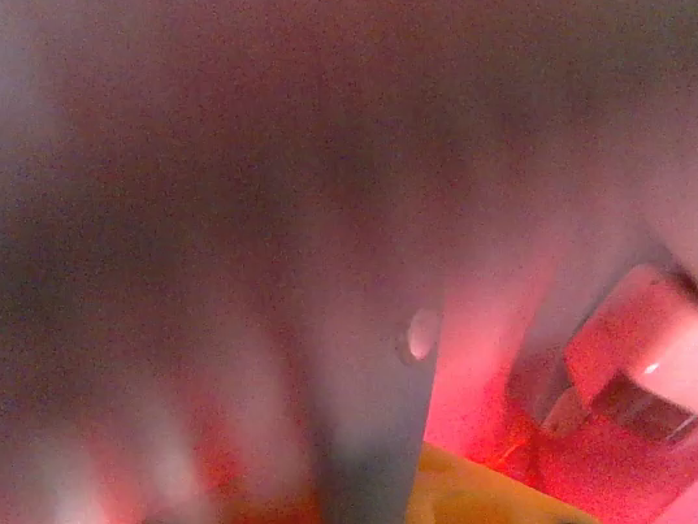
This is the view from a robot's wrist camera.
[INFO] the spot at pixel column 460, row 473 camera distance: 3 inches
[INFO] depth reading for the spot at pixel column 426, row 462: 3 inches
[INFO] the spot at pixel column 416, row 501 z-depth: 3 inches
[INFO] the spot at pixel column 455, row 481 camera depth: 3 inches
[INFO] distance from camera to the spot at pixel column 468, row 502: 3 inches
